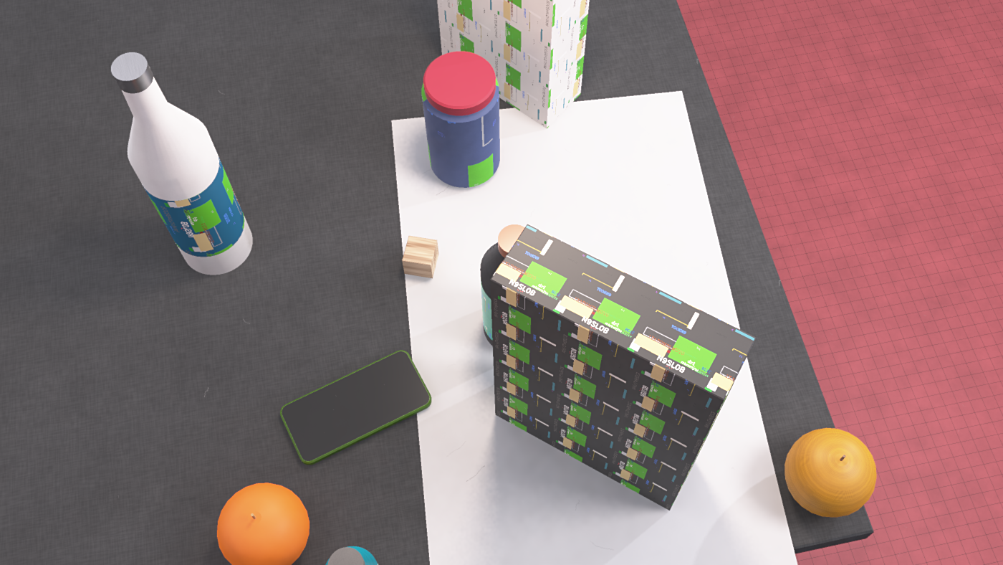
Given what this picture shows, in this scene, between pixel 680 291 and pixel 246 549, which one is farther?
pixel 680 291

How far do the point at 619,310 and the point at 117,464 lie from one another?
21.70 inches

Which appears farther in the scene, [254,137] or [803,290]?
[803,290]

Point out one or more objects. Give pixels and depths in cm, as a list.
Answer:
- jar (462, 118): 106.8 cm
- cube (420, 257): 110.9 cm

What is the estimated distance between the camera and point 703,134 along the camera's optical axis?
121.5cm

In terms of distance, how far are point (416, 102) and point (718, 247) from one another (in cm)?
38.7

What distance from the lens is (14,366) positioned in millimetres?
1090

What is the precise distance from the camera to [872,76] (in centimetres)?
224.4

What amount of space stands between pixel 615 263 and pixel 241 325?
400 mm

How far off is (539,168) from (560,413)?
0.343 metres

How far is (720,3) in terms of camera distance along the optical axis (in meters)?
2.338

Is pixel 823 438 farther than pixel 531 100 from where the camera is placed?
No

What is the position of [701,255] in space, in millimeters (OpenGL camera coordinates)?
(214, 29, -1142)

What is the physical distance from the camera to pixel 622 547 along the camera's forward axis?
99.9 centimetres

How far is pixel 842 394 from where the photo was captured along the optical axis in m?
1.915

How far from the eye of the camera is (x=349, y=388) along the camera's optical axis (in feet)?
3.497

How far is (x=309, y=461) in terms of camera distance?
40.62 inches

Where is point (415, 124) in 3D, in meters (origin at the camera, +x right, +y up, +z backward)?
(-0.099, 0.182, -1.224)
